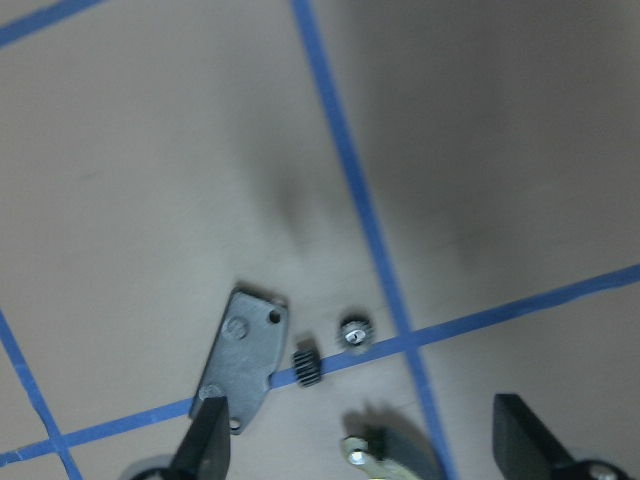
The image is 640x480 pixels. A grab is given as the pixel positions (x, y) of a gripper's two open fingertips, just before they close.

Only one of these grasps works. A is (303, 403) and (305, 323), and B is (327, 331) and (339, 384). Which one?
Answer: A

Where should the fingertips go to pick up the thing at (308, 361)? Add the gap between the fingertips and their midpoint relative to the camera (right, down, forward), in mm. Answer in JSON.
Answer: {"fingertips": [[300, 338], [314, 390]], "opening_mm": 35, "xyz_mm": [-9, 75, 283]}

